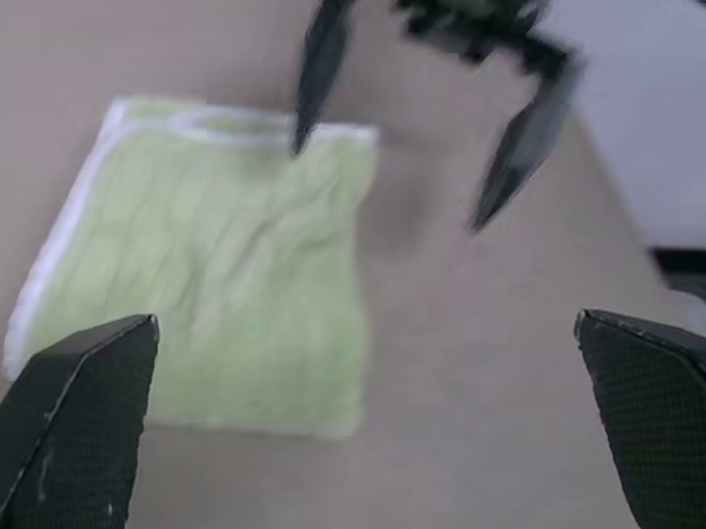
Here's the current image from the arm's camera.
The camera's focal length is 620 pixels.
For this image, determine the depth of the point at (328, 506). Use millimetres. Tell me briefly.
The point at (328, 506) lies at roughly 211 mm from the camera.

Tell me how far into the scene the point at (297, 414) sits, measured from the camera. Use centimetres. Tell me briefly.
The point at (297, 414) appears at a camera distance of 23.1 cm.

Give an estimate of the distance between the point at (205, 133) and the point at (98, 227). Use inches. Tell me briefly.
From the point at (205, 133) to the point at (98, 227) it is 3.2 in.

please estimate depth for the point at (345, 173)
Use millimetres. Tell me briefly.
The camera sees the point at (345, 173) at a depth of 318 mm.

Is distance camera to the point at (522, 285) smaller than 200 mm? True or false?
False.

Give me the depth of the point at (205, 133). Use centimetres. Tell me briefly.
The point at (205, 133) lies at roughly 32.6 cm from the camera.

